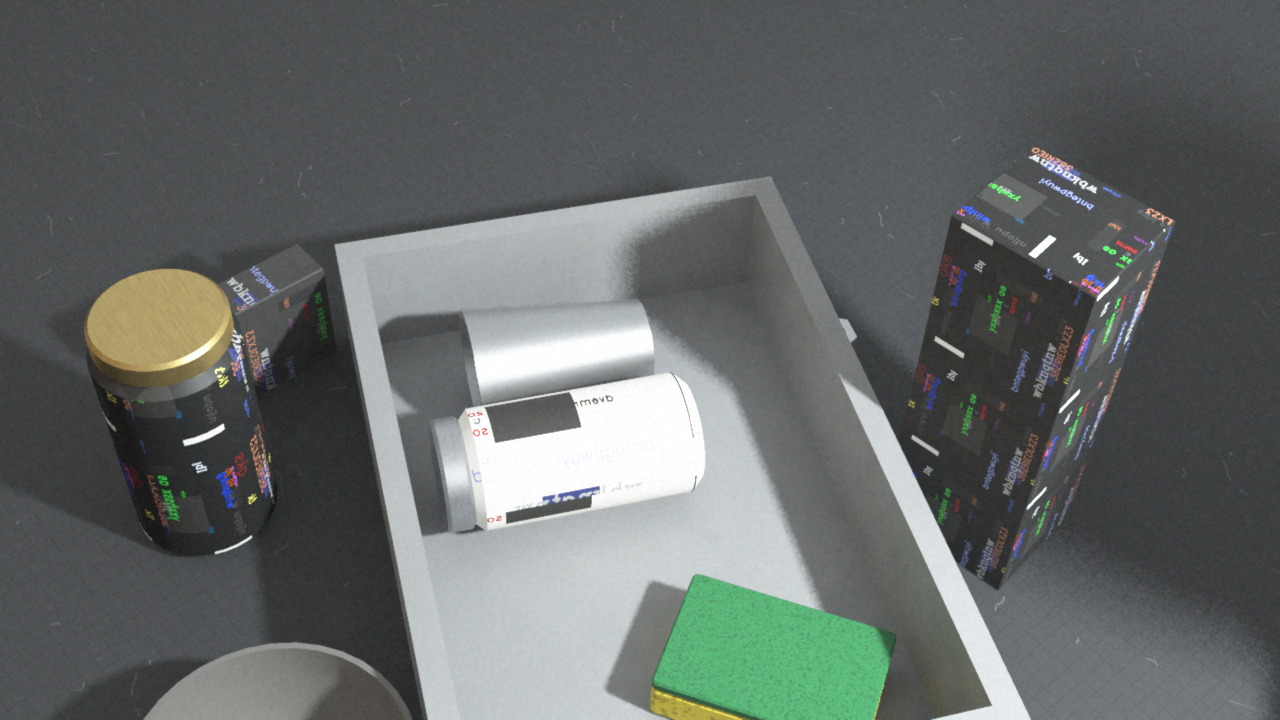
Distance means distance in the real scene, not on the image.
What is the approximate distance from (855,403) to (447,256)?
25.1 cm

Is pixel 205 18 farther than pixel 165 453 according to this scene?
Yes

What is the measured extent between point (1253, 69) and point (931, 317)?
21.16 inches

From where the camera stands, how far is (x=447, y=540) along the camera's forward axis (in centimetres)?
86.4

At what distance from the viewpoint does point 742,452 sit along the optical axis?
0.91 m

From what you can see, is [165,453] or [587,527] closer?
[165,453]

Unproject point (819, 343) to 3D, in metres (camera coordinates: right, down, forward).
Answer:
(0.098, -0.009, 0.880)

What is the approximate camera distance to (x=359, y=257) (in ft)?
2.97

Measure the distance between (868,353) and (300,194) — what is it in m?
0.38

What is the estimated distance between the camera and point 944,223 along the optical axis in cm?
105.0

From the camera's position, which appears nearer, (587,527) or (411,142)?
(587,527)

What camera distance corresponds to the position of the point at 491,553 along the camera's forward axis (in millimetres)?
859

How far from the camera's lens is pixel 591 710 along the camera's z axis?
797mm

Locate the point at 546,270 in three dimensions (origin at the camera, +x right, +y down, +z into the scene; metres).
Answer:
(-0.055, -0.053, 0.951)

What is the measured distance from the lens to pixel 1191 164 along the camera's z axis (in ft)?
3.60

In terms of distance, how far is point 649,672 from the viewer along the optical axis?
81.2cm

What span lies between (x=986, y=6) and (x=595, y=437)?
22.25 inches

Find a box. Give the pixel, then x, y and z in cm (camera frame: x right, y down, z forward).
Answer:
[1025,354], at (17.7, -0.3, 74.1)
